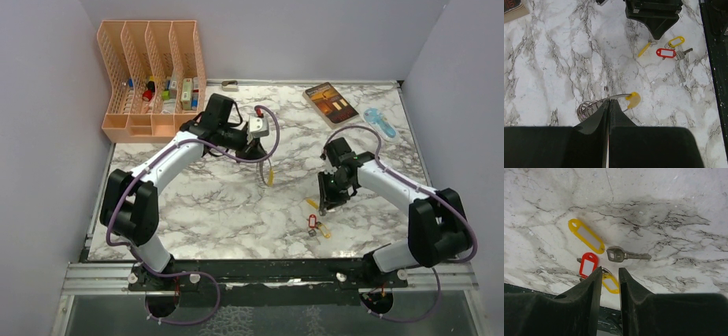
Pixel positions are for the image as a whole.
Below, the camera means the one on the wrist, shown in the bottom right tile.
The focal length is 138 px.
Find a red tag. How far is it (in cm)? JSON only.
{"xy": [588, 264], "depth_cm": 18.6}
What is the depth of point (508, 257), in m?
0.220
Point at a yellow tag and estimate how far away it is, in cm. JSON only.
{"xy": [586, 236], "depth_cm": 14.3}
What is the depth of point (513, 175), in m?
0.129
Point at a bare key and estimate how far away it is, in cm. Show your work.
Location: (627, 254)
Edges: (607, 254), (649, 254)
Apparent size = 649 − 607 = 42 px
Physical size ≈ 5.1 cm
Distance = focal length × physical size ÷ apparent size = 138 × 5.1 ÷ 42 = 16.8 cm
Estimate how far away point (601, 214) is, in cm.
13.9
